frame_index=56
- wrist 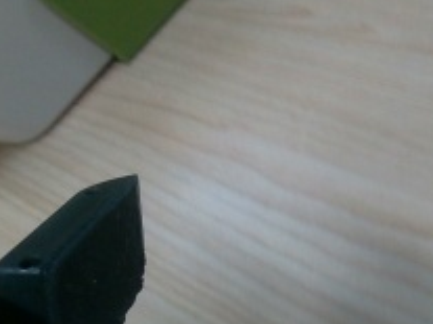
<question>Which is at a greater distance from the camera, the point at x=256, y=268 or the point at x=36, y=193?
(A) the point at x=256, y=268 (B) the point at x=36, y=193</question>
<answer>B</answer>
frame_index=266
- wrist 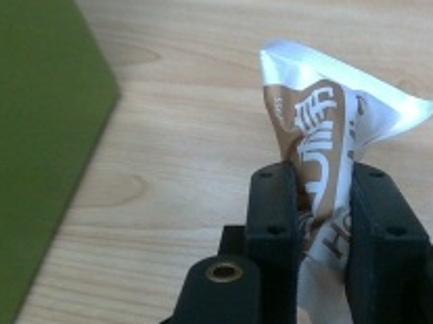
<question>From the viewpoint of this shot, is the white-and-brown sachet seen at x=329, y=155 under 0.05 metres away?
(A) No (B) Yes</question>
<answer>A</answer>
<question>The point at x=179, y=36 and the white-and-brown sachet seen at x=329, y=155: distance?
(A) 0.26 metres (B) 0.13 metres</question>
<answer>B</answer>
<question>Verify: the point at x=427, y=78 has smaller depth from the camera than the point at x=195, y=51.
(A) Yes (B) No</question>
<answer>A</answer>
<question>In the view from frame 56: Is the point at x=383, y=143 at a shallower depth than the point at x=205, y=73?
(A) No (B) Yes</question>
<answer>B</answer>
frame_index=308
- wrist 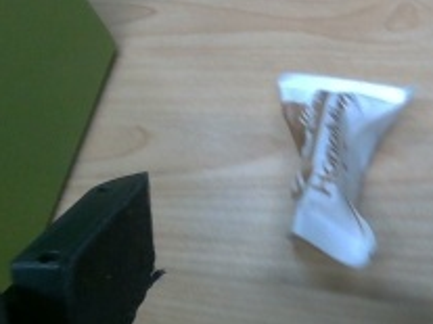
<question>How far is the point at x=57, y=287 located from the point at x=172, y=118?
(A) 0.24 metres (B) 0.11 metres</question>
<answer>B</answer>
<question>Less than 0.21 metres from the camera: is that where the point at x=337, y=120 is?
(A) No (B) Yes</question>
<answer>B</answer>
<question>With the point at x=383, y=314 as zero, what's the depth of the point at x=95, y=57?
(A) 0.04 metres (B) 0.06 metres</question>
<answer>B</answer>
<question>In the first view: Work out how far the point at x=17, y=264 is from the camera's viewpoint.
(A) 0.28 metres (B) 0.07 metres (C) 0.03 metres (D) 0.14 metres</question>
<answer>B</answer>
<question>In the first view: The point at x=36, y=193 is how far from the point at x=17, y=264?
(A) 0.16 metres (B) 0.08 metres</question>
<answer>A</answer>
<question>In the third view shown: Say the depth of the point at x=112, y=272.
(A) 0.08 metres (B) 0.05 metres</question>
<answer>A</answer>
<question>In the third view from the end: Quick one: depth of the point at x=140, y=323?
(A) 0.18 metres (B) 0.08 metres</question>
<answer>A</answer>
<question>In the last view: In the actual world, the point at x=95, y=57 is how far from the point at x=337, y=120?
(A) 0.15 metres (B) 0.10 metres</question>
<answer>B</answer>
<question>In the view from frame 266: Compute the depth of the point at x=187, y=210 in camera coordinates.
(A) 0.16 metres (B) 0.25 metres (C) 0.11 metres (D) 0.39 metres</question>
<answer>A</answer>
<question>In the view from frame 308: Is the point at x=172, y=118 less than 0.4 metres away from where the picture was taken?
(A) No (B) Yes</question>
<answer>B</answer>
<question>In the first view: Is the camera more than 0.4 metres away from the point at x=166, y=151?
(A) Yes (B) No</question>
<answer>B</answer>
